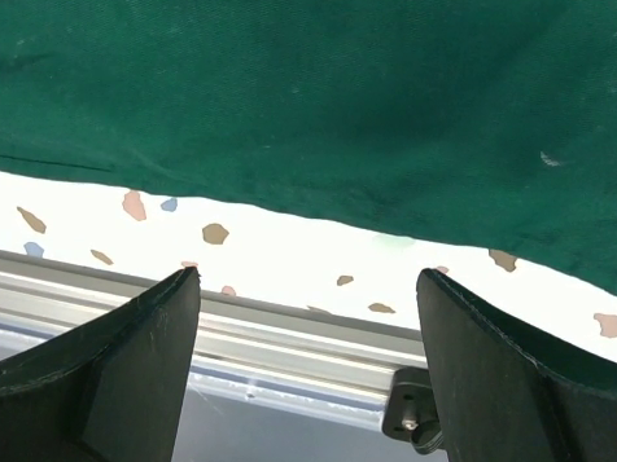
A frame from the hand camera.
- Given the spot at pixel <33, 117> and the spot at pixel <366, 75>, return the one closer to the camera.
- Looks like the spot at pixel <366, 75>.
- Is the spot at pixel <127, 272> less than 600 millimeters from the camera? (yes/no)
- Yes
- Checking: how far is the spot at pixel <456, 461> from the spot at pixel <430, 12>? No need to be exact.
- The distance is about 116 millimeters.
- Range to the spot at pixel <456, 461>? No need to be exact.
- It's about 111 millimeters away.
